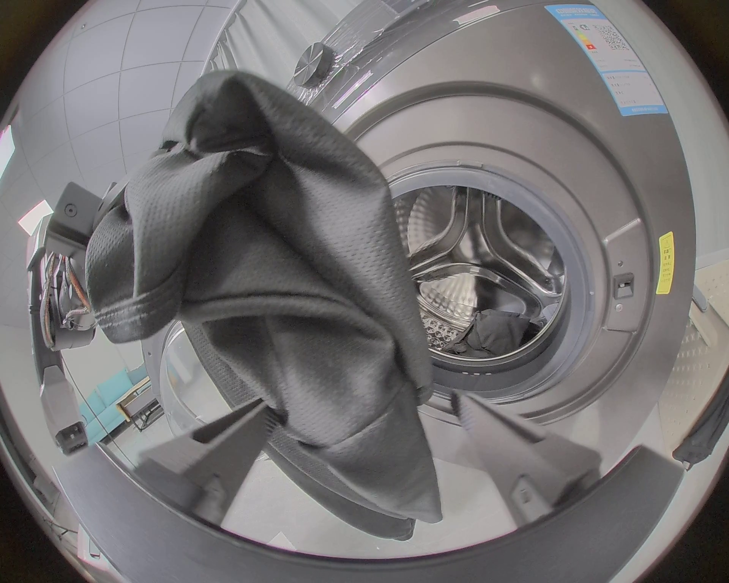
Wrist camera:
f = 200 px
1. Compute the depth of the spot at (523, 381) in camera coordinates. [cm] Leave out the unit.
19.3
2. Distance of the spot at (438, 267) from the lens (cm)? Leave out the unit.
51.2
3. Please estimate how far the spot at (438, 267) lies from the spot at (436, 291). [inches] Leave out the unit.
3.2
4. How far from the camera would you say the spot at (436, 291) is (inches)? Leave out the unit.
22.0
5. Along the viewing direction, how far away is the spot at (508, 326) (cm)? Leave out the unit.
31.2
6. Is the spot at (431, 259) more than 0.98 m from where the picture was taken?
no
